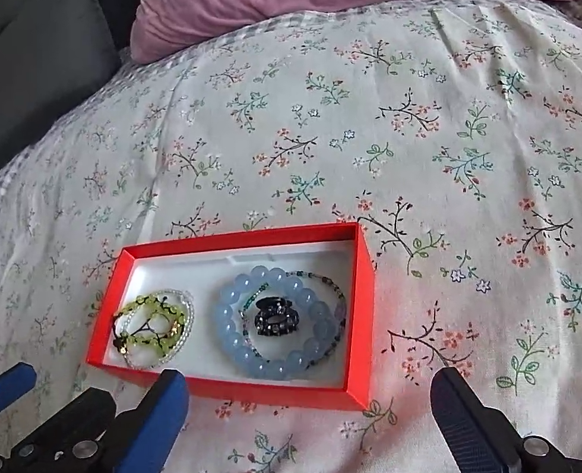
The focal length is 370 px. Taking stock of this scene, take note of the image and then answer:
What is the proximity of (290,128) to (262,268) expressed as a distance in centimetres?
16.8

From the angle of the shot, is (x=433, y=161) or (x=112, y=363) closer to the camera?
(x=112, y=363)

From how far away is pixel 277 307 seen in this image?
19.6cm

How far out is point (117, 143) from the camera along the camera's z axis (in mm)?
426

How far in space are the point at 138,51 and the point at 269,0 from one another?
0.263m

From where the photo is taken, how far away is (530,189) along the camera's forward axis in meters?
0.220

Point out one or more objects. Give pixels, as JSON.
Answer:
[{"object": "blue bead bracelet", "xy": [244, 340]}, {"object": "black ring", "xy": [277, 319]}, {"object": "red box", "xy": [363, 310]}, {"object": "green bead bracelet", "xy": [149, 322]}]

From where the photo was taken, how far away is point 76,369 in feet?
0.879

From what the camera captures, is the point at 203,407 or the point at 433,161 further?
the point at 433,161

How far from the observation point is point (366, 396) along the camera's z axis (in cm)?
18.4

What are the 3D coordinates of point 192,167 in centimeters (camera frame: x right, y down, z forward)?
(-9.7, -6.9, 35.1)

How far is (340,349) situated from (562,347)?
131 millimetres

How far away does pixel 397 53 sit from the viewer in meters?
0.322

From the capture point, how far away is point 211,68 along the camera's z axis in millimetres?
424

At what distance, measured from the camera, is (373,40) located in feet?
1.127

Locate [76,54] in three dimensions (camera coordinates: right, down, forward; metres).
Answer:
(-0.482, -0.421, 0.649)

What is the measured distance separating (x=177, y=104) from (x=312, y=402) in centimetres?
36.1

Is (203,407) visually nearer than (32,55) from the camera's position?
Yes
